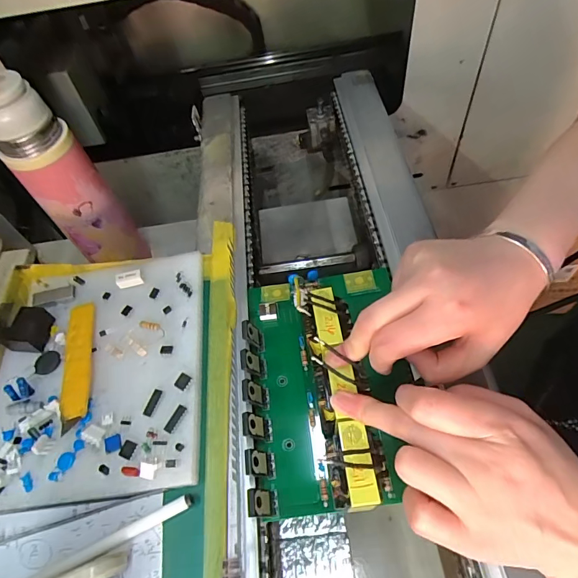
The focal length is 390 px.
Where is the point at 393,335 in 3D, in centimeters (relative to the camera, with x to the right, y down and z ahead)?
(5.6, 2.5, 21.2)

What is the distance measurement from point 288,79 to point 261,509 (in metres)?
0.87

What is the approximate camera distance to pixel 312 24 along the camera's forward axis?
0.86 metres

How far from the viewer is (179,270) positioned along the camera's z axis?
33.6 centimetres

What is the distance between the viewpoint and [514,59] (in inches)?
20.33

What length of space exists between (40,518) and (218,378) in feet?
0.47

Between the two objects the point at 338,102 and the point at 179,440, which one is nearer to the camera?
the point at 179,440

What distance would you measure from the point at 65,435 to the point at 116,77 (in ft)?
2.27

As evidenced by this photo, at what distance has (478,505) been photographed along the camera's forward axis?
178mm

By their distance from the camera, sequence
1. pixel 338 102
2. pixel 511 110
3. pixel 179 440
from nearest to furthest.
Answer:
pixel 179 440 → pixel 338 102 → pixel 511 110

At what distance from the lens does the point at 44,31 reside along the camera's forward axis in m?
0.58

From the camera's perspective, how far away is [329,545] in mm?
322

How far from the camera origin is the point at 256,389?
0.28 metres

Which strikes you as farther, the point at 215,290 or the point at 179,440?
the point at 215,290

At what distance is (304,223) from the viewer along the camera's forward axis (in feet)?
1.71

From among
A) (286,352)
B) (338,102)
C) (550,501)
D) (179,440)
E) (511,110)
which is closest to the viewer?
(550,501)

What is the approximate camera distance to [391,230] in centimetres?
36.2

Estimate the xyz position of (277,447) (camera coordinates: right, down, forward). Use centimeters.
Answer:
(-0.8, 11.0, 27.4)

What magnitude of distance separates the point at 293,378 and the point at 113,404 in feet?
0.43

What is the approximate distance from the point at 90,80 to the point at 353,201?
1.715ft

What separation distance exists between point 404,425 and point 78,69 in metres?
0.73

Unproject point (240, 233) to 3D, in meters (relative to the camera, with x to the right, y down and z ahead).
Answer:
(-0.047, -0.053, 0.377)

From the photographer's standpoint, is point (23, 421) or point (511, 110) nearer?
point (23, 421)
